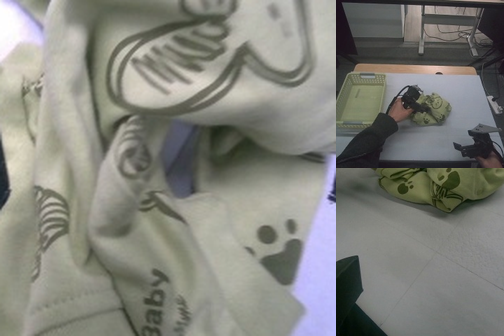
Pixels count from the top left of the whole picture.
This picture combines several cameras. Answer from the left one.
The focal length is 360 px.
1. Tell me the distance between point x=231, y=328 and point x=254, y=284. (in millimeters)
That's roughly 17 mm.
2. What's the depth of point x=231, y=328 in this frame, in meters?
0.118 m from the camera.
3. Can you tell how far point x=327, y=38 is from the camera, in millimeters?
Around 130 mm.
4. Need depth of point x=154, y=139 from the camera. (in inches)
It's roughly 4.8 in from the lens.
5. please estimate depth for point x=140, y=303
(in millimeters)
Estimated at 104 mm.
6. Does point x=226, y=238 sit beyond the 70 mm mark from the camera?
yes
